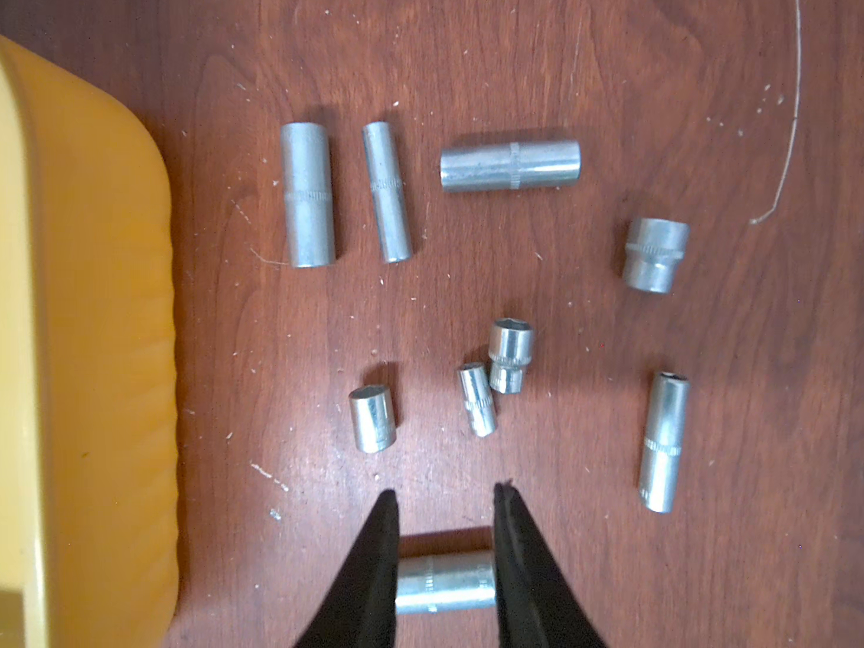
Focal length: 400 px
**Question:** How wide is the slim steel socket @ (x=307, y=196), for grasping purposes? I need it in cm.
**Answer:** 1.6 centimeters

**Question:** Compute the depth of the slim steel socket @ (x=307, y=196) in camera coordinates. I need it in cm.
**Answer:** 14.1 centimeters

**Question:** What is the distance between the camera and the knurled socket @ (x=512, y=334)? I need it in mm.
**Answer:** 136 millimeters

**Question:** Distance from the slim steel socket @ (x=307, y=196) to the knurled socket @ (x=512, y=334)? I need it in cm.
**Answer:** 8.5 centimeters

